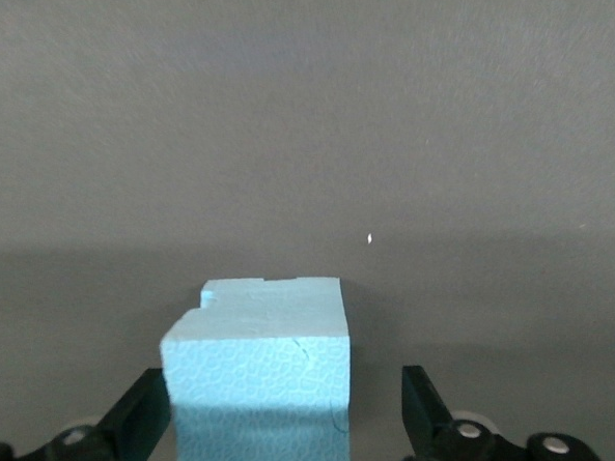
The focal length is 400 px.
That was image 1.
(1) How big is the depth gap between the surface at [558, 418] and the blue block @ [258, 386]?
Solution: Approximately 0.066 meters.
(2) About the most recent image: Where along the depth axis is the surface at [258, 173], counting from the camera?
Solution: Approximately 0.174 meters.
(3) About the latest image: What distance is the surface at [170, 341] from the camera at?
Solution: Approximately 0.125 meters.
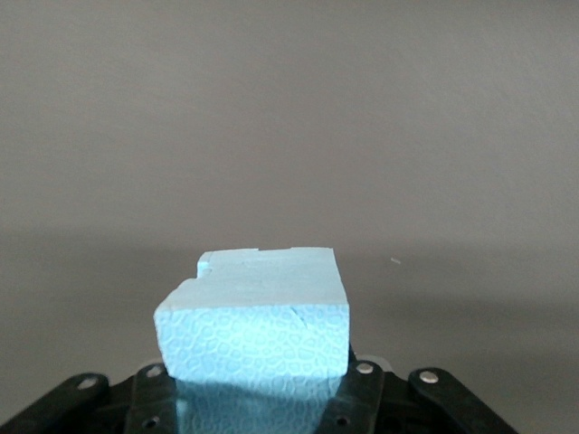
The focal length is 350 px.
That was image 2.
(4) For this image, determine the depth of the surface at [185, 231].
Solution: Approximately 0.343 meters.
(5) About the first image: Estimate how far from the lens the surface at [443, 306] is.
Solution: Approximately 0.184 meters.
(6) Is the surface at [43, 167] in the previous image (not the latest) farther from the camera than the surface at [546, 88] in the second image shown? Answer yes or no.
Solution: No.
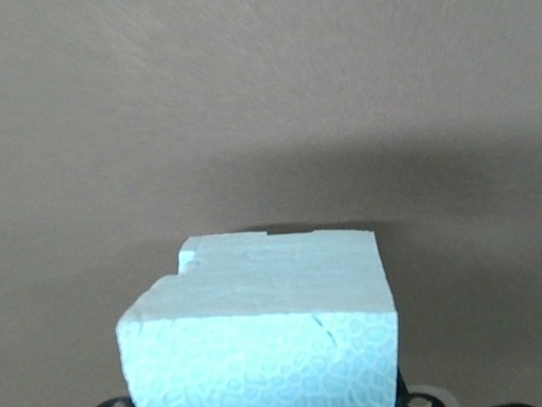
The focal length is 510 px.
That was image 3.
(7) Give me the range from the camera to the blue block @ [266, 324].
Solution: Approximately 0.106 meters.
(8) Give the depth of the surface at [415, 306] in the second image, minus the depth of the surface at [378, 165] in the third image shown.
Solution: 0.171 meters.
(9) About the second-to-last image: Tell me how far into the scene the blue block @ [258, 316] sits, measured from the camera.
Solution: Approximately 0.106 meters.
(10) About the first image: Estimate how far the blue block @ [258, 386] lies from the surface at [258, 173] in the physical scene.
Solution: Approximately 0.088 meters.
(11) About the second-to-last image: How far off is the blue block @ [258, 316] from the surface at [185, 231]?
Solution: Approximately 0.256 meters.
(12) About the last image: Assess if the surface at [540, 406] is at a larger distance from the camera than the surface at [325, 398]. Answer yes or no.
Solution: Yes.
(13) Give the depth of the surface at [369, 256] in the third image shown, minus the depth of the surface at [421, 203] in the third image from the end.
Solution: -0.032 meters.
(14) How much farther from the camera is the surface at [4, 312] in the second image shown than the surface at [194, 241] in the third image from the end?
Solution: 0.178 meters.
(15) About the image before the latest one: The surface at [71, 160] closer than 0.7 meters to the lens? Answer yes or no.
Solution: Yes.
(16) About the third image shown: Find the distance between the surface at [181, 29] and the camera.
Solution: Approximately 0.184 meters.
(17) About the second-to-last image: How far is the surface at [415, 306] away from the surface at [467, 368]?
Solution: Approximately 0.092 meters.
